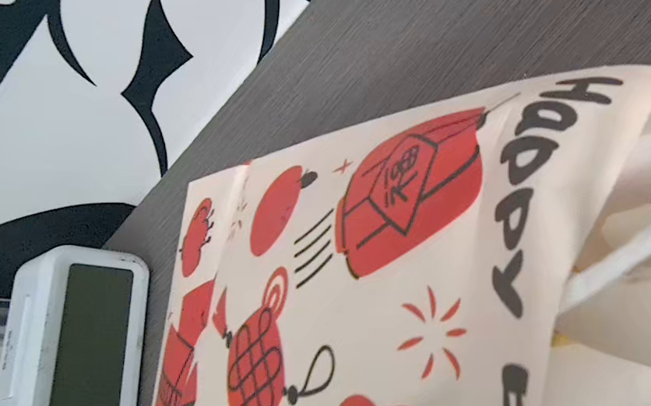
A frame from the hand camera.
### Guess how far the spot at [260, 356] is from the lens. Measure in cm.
20.1 cm.

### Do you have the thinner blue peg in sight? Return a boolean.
False

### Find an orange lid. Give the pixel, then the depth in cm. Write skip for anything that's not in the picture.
skip

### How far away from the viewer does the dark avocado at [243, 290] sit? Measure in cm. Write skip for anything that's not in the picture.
skip

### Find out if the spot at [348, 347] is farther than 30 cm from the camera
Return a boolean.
False

